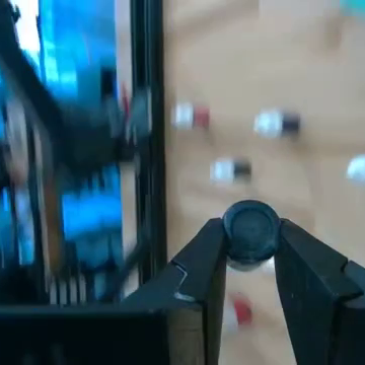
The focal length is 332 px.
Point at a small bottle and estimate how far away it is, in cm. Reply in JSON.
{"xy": [249, 233], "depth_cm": 10.1}
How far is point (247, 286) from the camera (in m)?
0.385
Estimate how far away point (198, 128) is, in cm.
43.6
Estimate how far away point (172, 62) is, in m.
0.473
